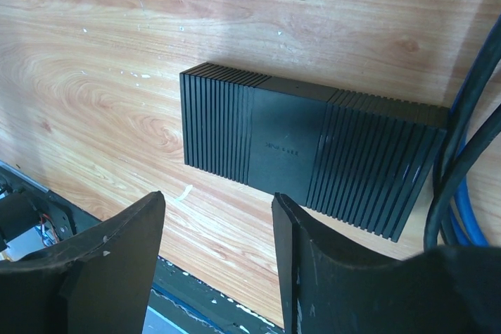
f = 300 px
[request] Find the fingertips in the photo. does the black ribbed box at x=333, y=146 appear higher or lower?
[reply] higher
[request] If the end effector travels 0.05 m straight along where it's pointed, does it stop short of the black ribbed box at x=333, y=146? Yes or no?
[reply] no
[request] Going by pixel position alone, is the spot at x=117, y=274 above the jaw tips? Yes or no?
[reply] no
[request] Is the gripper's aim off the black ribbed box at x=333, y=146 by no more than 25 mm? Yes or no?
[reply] no
